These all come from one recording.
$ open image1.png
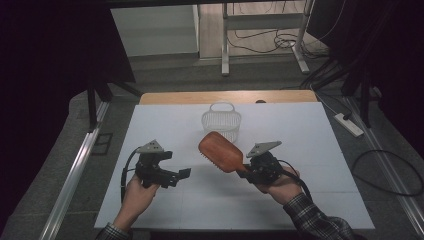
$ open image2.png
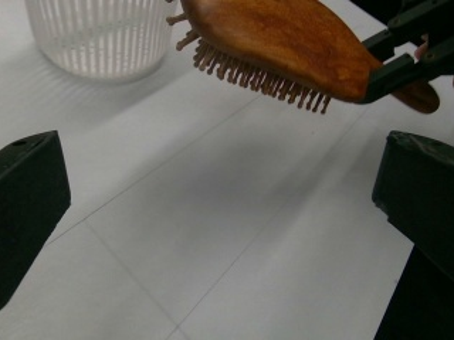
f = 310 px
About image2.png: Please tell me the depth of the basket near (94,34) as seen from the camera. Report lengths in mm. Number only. 224
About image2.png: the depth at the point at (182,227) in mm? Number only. 223
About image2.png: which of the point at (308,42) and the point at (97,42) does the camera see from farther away point at (97,42)
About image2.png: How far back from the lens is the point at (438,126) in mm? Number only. 413
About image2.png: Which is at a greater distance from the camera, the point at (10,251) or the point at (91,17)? point at (91,17)
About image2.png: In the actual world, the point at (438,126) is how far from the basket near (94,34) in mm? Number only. 416
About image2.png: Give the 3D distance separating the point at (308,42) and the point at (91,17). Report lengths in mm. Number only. 150
